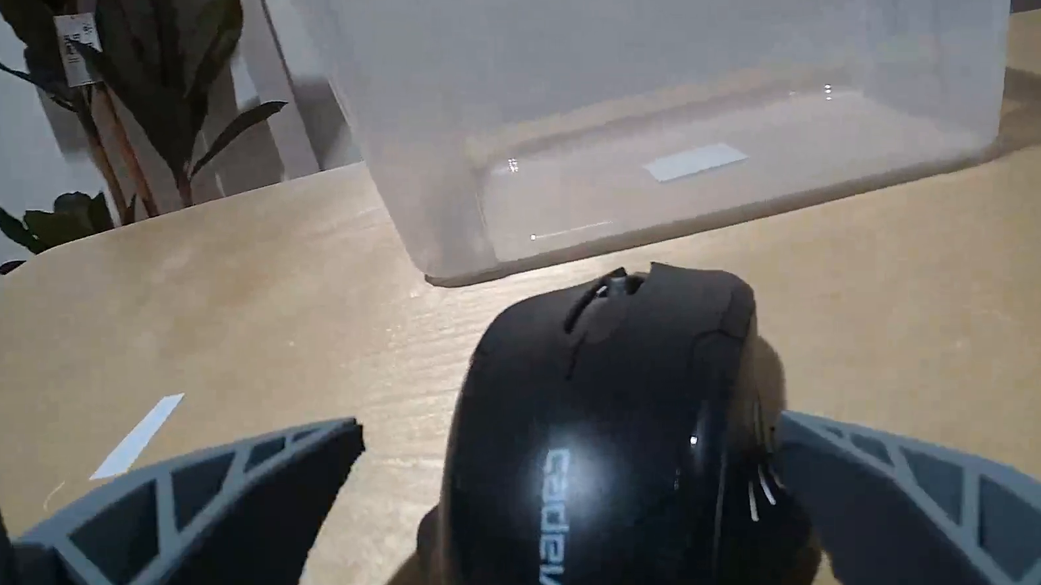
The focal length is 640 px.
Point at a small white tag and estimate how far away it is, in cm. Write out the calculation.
Location: (717, 154)
Endpoints: (650, 173), (737, 149)
Span in pixels = √((737 - 650)² + (173 - 149)²) = 90 px
Real span ≈ 3.3 cm
Distance from the camera = focal length × real span / span in pixels = 640 × 3.3 / 90 = 23.5 cm
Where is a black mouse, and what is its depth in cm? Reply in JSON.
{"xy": [618, 554], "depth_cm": 8.4}
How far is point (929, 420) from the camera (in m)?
0.130
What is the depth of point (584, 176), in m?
0.233
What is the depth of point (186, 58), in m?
1.160
